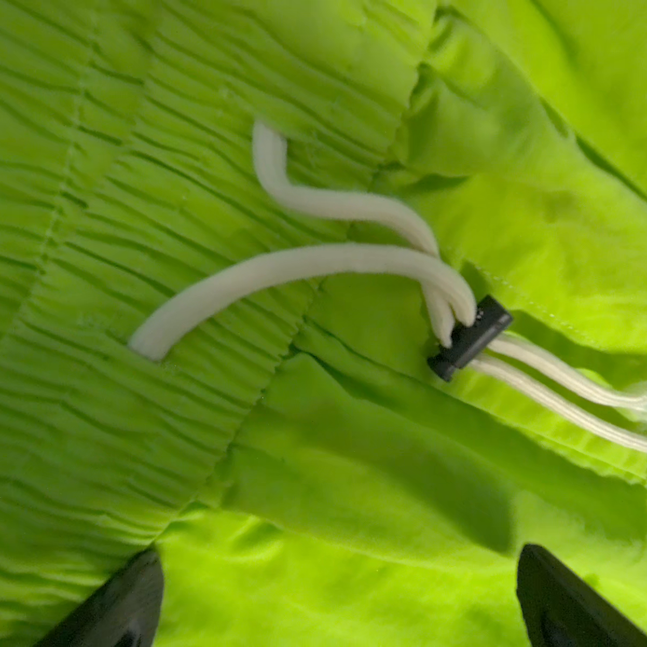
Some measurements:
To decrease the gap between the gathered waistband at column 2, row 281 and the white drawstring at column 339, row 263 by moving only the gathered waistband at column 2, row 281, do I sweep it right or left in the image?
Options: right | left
right
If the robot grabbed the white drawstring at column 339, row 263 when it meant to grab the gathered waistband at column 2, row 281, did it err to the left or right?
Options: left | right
right
